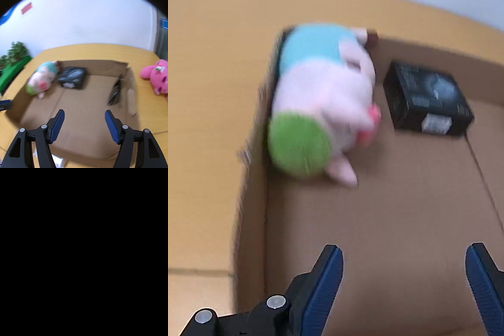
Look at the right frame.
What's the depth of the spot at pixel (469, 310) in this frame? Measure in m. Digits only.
0.202
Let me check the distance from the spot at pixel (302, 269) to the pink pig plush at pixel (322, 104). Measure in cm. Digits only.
13.7
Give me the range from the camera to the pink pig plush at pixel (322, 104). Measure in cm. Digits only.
21.2
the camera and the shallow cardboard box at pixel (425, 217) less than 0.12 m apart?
Nope
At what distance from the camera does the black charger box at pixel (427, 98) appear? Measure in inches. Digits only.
12.1
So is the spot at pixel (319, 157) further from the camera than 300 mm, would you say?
Nope
